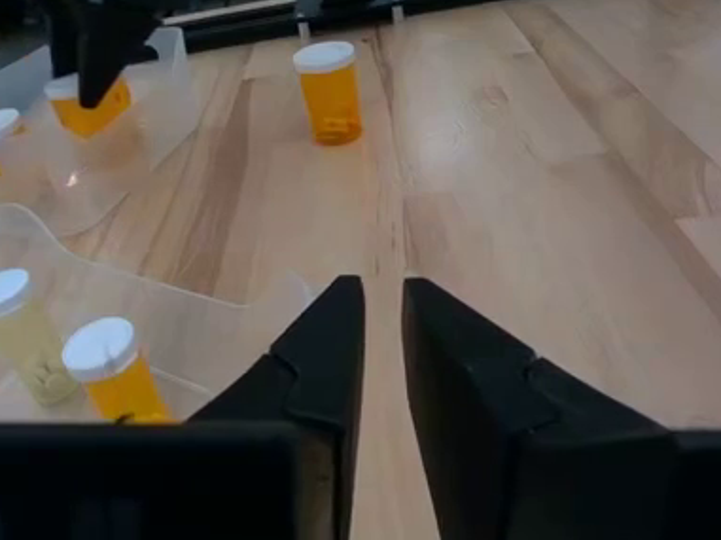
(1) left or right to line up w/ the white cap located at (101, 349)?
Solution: left
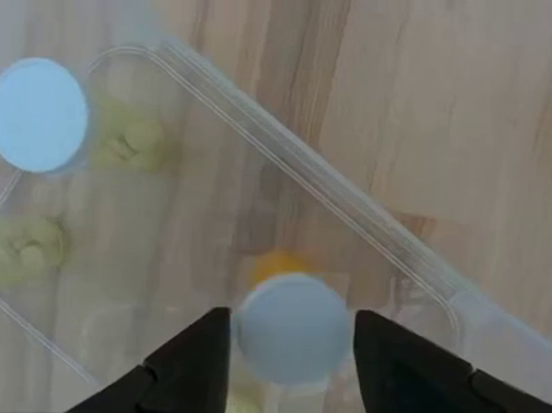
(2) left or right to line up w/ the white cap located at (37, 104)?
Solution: left
